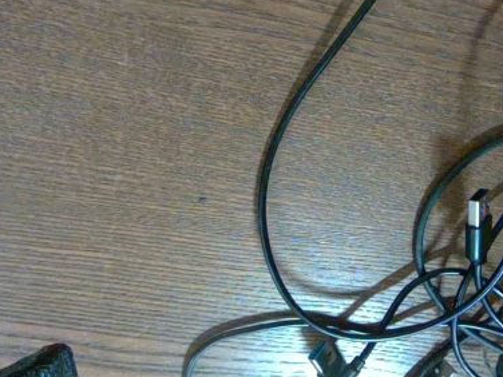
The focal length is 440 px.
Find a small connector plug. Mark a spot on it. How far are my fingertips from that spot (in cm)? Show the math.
Where the fingertips would meet: at (286, 371), depth ≈ 9.5 cm
Small connector plug: at (476, 233), depth ≈ 19.5 cm
Forward = object depth − fingertip depth = 19.5 − 9.5 = 10.0 cm
Right of the fingertips ≈ 8.5 cm
Down from the fingertips ≈ -2.5 cm
Straight-line distance = √(forward² + right² + down²) = √(10.0² + 8.5² + (-2.5)²) = 13.4 cm
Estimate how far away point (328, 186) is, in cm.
19.5
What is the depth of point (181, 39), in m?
0.169
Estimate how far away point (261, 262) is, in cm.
20.2
